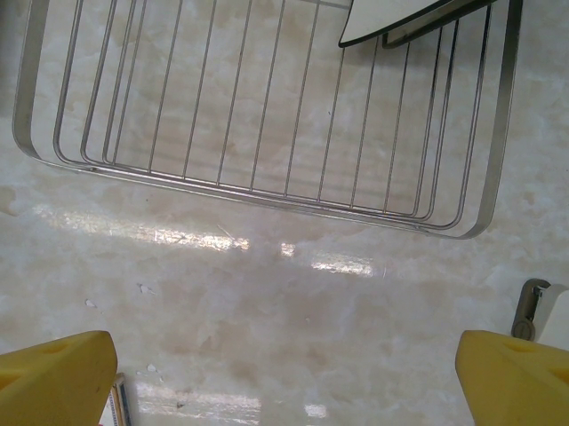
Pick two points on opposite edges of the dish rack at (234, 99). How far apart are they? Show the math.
Physical span ≈ 41.7 cm
Opposite edges: (20, 64), (508, 121)
Span in the image = √((508 − 20)² + (121 − 64)²) = 491 px
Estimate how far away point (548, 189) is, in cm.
34.7
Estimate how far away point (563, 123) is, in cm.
35.1
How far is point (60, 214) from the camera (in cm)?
32.0
